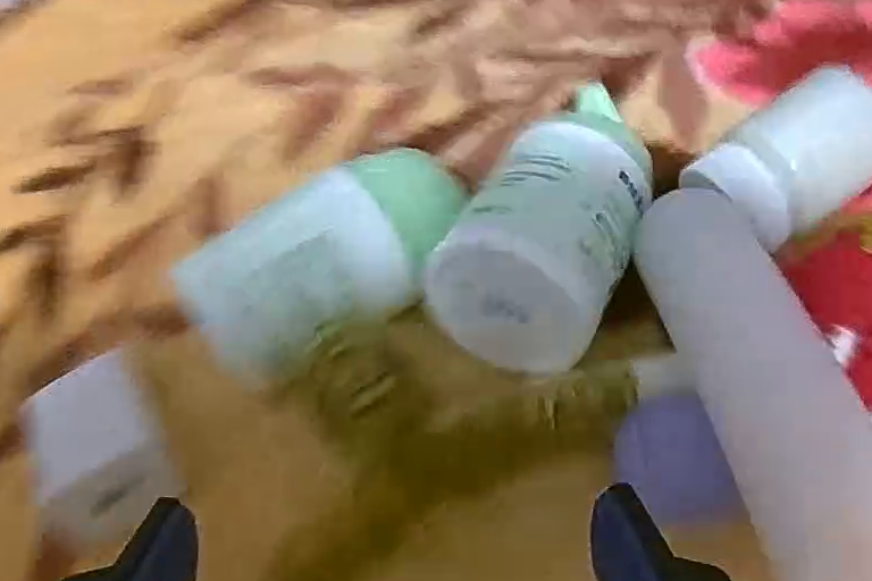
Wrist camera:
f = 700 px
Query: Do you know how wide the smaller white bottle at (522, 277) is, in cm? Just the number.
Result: 4.3
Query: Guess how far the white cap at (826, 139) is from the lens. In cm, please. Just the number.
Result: 17.4
